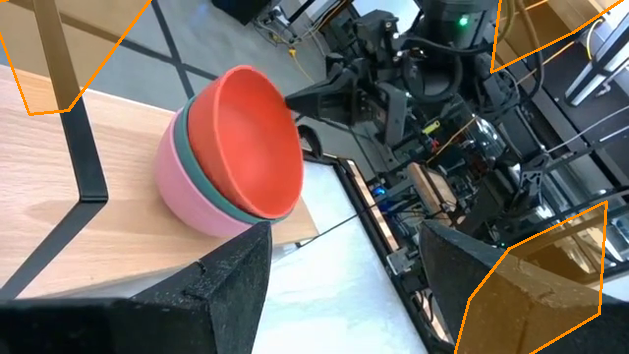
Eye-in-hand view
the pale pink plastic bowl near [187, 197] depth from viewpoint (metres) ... 0.23
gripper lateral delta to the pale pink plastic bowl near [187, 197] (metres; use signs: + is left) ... 0.10
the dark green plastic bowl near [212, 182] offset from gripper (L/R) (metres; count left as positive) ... 0.08
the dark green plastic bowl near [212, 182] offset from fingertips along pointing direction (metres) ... 0.11
